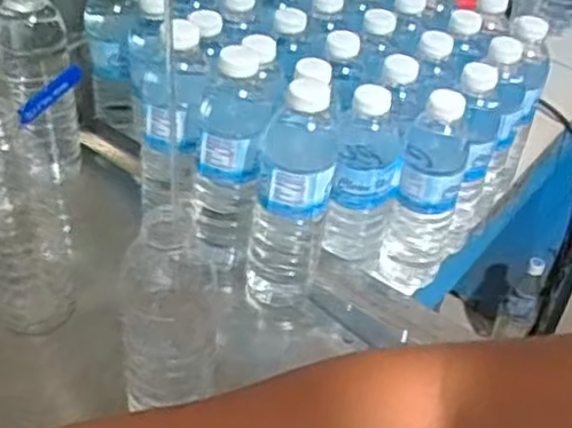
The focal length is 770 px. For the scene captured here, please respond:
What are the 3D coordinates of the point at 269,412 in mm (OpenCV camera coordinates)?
(-8, 103, 400)

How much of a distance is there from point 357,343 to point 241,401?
0.257 meters

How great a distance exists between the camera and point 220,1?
0.780 m

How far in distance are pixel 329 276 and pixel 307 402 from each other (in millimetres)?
311

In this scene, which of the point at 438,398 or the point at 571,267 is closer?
the point at 438,398

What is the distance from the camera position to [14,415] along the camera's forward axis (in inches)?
24.41

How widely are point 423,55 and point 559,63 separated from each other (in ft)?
1.484

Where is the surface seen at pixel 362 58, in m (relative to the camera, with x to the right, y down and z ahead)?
(0.076, -0.154, 0.763)

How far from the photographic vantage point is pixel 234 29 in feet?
2.592

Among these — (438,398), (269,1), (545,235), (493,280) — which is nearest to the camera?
(438,398)

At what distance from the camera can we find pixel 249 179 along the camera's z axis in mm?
635

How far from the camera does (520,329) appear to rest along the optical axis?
1652mm

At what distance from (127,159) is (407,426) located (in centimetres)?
52.1

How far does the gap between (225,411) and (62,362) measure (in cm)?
29.9

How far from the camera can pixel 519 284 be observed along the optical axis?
5.262 feet

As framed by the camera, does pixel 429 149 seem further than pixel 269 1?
No

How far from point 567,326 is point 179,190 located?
1268mm

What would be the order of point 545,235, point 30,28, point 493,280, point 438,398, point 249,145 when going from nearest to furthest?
point 438,398, point 249,145, point 30,28, point 545,235, point 493,280

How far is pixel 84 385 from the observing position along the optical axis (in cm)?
66.9

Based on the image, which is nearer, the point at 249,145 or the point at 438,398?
the point at 438,398

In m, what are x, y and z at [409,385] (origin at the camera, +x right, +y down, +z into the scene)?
(0.062, 0.085, 0.382)

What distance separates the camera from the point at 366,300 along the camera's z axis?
0.687m

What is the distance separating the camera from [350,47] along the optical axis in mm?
702
